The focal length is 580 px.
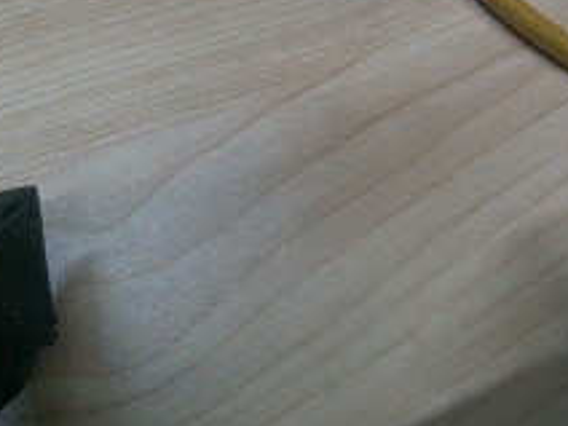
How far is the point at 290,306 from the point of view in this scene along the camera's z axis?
10.0cm

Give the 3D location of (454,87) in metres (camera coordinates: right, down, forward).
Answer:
(0.035, -0.026, 0.118)

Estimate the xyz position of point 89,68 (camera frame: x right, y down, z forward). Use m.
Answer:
(-0.040, -0.030, 0.118)

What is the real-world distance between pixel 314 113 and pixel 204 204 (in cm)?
2.9

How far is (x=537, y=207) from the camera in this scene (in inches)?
4.26

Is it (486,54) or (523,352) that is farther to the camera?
(486,54)

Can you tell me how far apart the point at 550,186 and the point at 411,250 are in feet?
0.099

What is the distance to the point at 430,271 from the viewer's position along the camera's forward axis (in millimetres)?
103

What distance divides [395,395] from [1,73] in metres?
0.099

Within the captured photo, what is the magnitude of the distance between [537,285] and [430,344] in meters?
0.022

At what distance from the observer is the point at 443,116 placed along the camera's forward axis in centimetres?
11.6

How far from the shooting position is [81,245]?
104mm

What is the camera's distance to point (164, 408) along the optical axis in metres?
0.093

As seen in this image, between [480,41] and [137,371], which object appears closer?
[137,371]

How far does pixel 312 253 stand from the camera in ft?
0.341

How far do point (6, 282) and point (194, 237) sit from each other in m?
0.035

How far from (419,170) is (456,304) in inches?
1.02

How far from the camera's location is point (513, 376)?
96mm

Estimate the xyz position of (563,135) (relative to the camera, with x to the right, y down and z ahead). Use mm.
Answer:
(55, -15, 114)

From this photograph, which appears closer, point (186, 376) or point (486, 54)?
point (186, 376)

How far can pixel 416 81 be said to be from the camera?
4.67 inches
